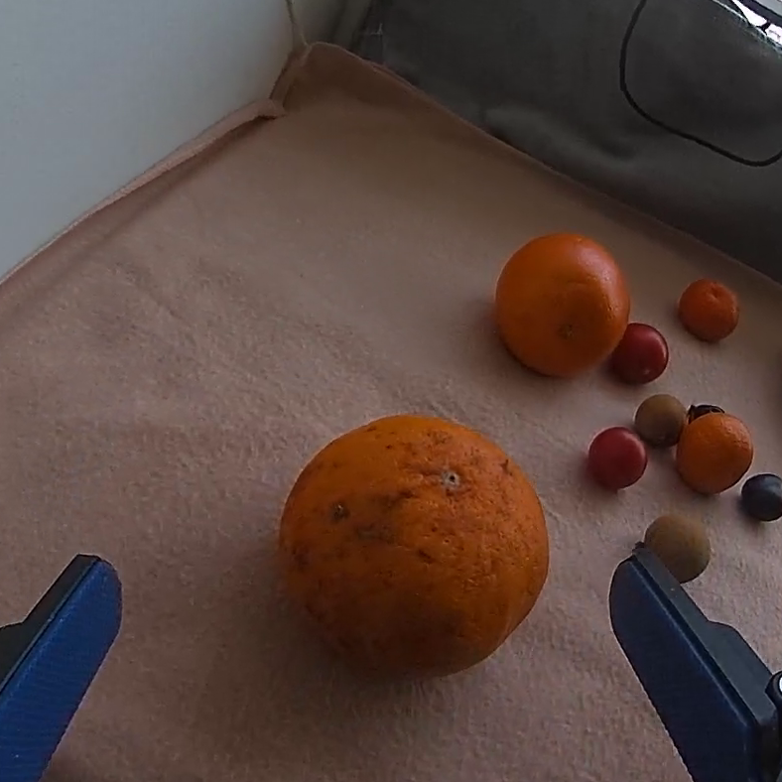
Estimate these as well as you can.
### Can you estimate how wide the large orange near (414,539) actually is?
About 2.6 inches

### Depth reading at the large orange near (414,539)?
About 5.3 inches

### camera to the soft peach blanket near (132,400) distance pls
About 7.8 inches

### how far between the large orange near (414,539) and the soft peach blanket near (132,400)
About 4.5 inches

